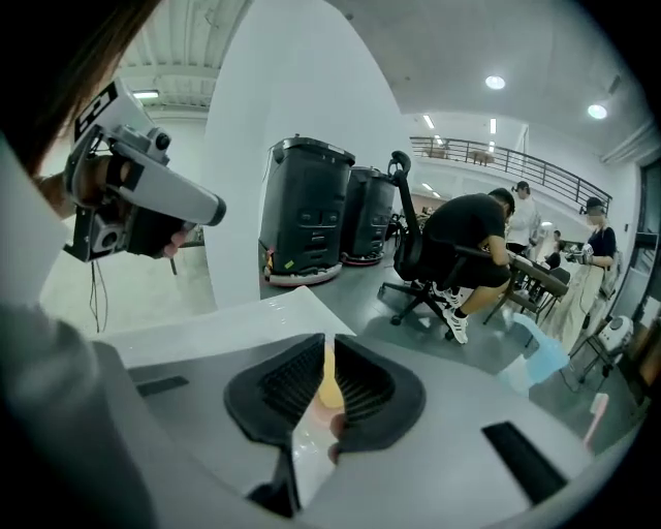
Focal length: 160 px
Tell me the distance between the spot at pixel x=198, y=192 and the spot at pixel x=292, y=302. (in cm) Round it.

Approximately 25 centimetres

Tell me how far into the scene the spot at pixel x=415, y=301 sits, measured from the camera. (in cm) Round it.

Approximately 104 centimetres

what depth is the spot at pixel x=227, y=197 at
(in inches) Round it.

Approximately 21 inches

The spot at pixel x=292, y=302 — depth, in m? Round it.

Approximately 0.30 metres

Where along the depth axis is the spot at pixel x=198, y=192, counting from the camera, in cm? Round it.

Approximately 8 centimetres

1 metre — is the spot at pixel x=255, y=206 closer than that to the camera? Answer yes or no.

Yes

